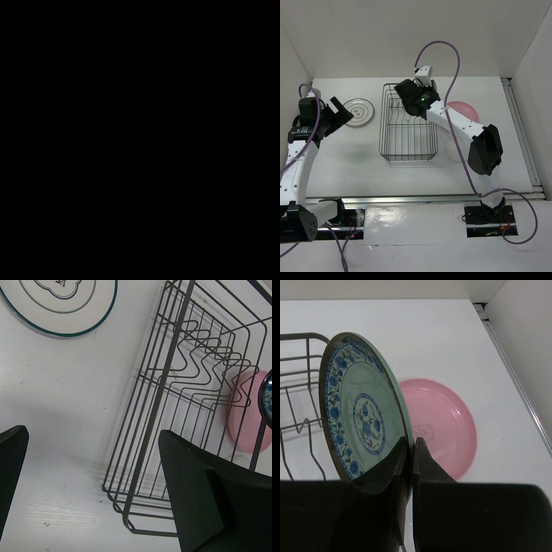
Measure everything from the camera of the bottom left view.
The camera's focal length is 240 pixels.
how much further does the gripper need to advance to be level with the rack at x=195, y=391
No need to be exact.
25 cm

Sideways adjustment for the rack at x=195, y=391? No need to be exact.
19 cm right

